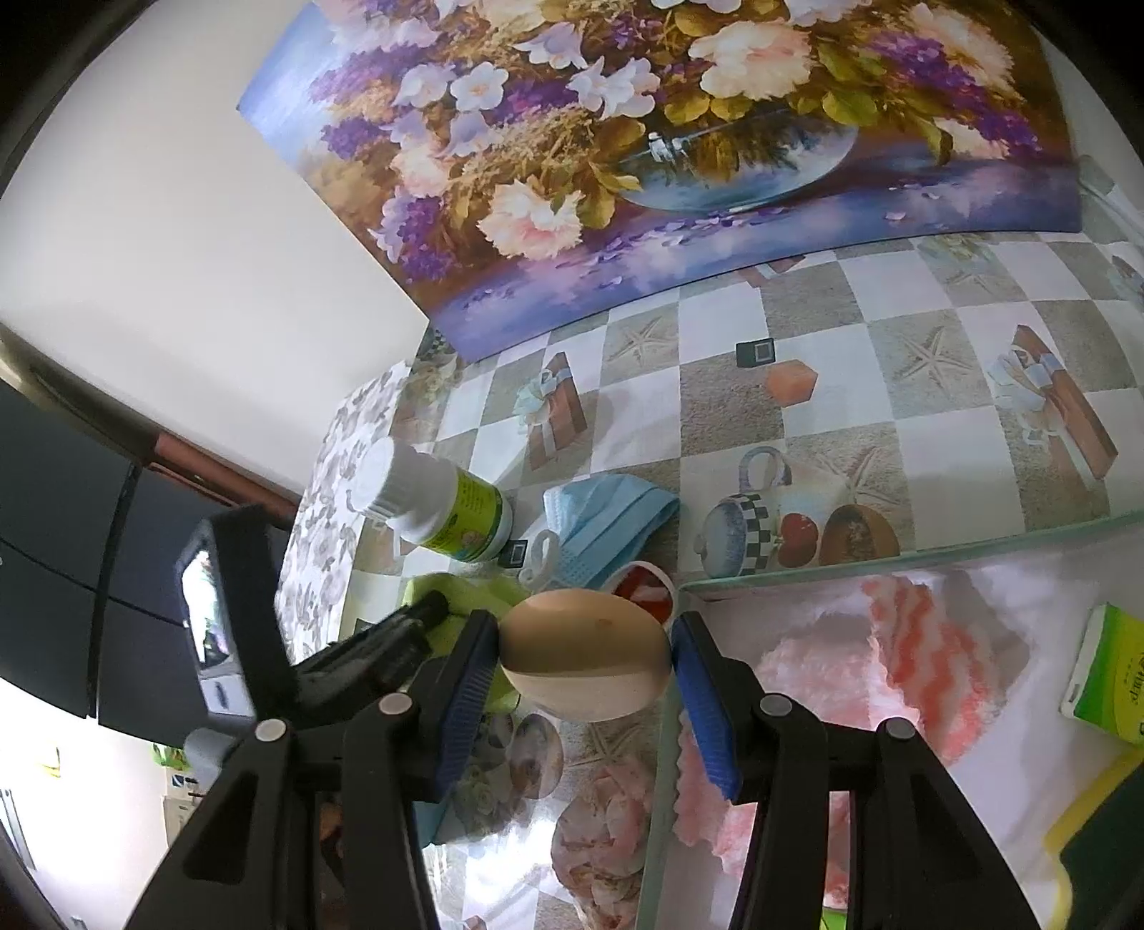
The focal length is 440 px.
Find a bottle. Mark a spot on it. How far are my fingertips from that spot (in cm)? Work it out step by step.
Where the fingertips would meet: at (583, 624), depth ≈ 12.9 cm
Bottle: at (430, 501), depth ≈ 24.6 cm
Forward = object depth - fingertip depth = 24.6 - 12.9 = 11.7 cm
Right of the fingertips ≈ -8.8 cm
Down from the fingertips ≈ -3.8 cm
Distance = sqrt(forward^2 + right^2 + down^2) = sqrt(11.7^2 + (-8.8)^2 + (-3.8)^2) = 15.1 cm
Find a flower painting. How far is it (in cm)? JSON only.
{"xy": [538, 166], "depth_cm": 23.7}
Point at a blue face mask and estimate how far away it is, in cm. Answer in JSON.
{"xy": [601, 518], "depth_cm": 21.5}
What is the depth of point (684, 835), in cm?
14.8
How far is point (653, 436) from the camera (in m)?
0.259
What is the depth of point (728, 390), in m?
0.239
